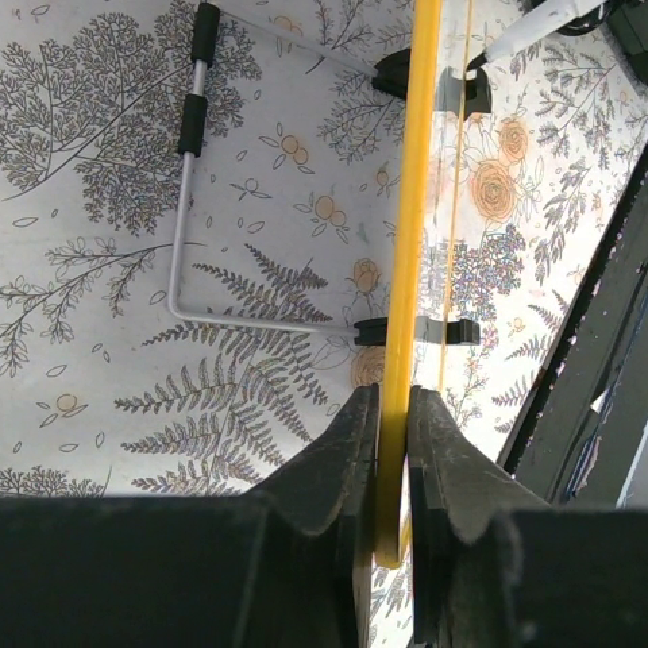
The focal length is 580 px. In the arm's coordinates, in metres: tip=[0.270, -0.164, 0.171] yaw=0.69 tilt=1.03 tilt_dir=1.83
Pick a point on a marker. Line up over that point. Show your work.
Marker: pixel (525, 33)
Where the gripper would land: (214, 374)
Gap right in the picture: about 0.046 m
Gap up in the picture: about 0.110 m
Picture right, in the arm's axes = (cos(yaw), sin(yaw)) = (cos(0.69), sin(0.69)) = (0.771, 0.637)
Picture up, in the arm's axes = (-sin(yaw), cos(yaw)) = (-0.637, 0.771)
Move = gap right * picture right + gap up * picture up = 0.046 * (0.771, 0.637) + 0.110 * (-0.637, 0.771) = (-0.035, 0.114) m
Target = tip + move = (0.270, -0.164) + (-0.035, 0.114) = (0.235, -0.050) m
Length of the move = sqrt((-0.035)^2 + 0.114^2) = 0.119 m
Lined up before moving (within 0.02 m)? 0.119 >= 0.02, so no
